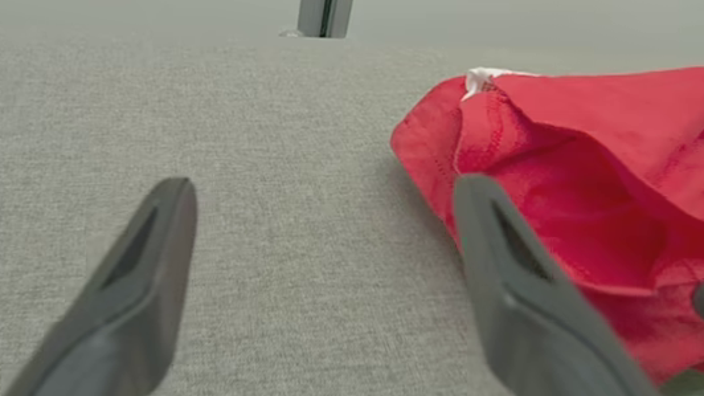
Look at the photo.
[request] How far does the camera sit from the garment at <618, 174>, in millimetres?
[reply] 228
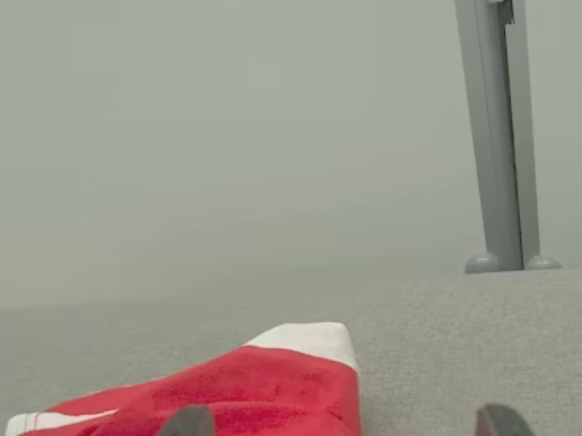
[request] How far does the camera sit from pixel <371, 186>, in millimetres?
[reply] 760
